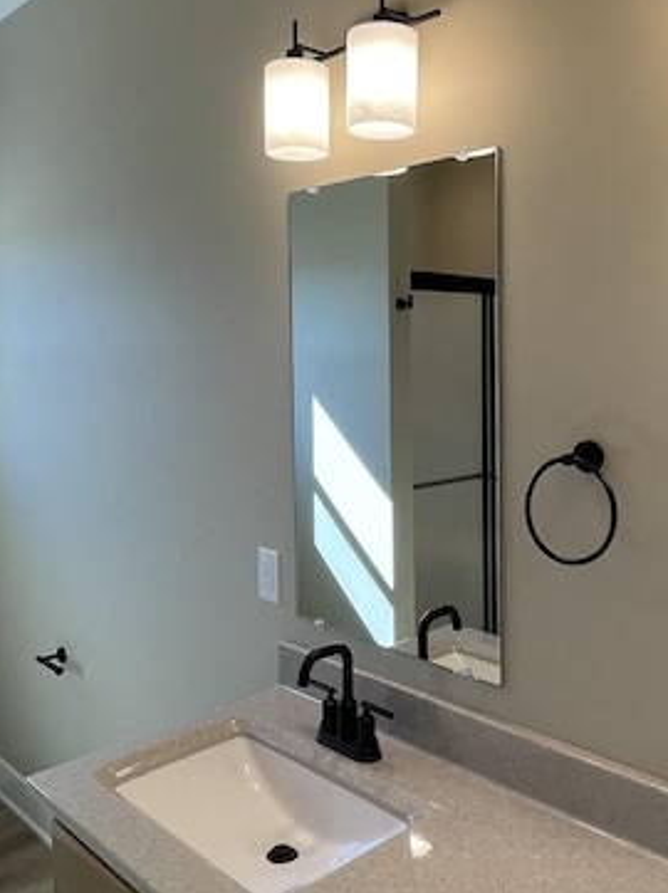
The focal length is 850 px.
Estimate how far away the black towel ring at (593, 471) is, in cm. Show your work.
Opposite edges: (579, 441), (579, 569)
Physical size: about 19.6 cm
Size in the image = 569 - 441 = 128 px
Distance from the camera = focal length * physical size / size in the image = 850 * 19.6 / 128 = 130.2 cm
